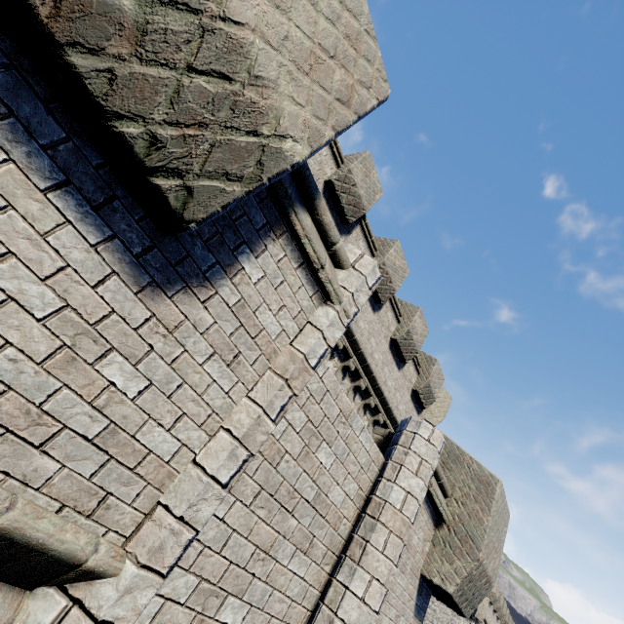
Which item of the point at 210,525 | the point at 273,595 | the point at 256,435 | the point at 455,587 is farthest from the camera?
the point at 455,587

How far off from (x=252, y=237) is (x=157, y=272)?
65 cm

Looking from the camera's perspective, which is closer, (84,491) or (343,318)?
(84,491)

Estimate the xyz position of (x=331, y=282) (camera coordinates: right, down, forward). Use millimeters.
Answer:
(153, -239, 2510)

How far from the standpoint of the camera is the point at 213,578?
2518mm

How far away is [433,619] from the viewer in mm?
31078

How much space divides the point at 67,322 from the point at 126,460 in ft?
2.48

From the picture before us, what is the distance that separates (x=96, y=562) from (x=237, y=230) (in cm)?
185

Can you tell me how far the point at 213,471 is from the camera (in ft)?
6.05

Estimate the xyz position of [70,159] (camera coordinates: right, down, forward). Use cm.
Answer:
(-106, -67, 137)

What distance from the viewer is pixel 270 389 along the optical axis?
7.05 feet

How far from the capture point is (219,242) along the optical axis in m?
1.90

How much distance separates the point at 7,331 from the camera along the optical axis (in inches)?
49.4

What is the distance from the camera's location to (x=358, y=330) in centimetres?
1004

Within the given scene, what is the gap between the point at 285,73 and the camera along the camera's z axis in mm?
1516

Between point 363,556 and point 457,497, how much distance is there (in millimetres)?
2344

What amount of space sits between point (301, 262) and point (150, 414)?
4.65 feet

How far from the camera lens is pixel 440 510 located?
4.59m

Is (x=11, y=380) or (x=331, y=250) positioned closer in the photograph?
(x=11, y=380)

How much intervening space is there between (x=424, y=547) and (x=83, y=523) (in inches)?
189

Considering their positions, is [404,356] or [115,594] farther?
[404,356]

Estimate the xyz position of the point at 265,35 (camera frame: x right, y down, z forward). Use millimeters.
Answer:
(-211, -1261, 1423)

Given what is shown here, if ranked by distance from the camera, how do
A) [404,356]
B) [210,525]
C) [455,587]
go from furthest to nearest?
[404,356]
[455,587]
[210,525]
